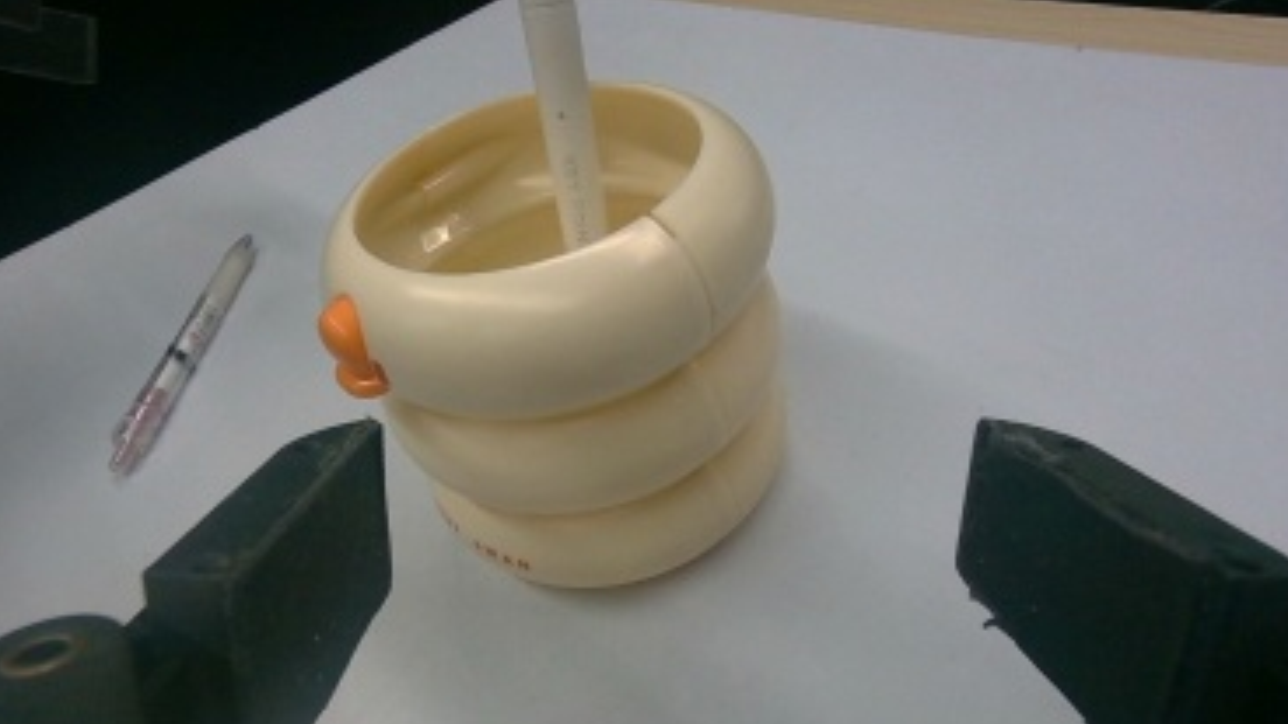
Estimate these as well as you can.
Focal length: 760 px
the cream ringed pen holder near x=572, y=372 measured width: 3.8 in
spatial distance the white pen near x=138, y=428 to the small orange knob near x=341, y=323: 7.3 in
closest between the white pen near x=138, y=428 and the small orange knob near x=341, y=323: the small orange knob
